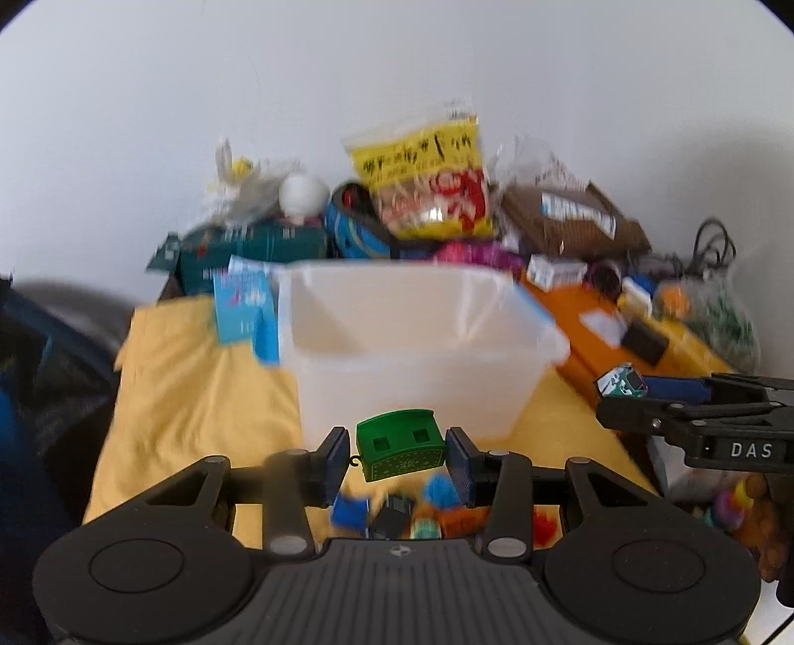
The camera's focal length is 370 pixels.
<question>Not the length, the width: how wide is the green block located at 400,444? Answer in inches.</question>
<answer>Edge to edge, the green block located at 400,444 spans 1.3 in.</answer>
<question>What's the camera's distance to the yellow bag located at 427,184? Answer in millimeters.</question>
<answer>The yellow bag located at 427,184 lies at roughly 633 mm from the camera.</answer>
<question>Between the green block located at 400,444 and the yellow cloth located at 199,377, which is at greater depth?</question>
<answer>Comparing the green block located at 400,444 with the yellow cloth located at 199,377, the object at greater depth is the yellow cloth.</answer>
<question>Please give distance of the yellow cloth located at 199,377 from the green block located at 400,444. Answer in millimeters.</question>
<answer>The yellow cloth located at 199,377 and the green block located at 400,444 are 369 mm apart.</answer>
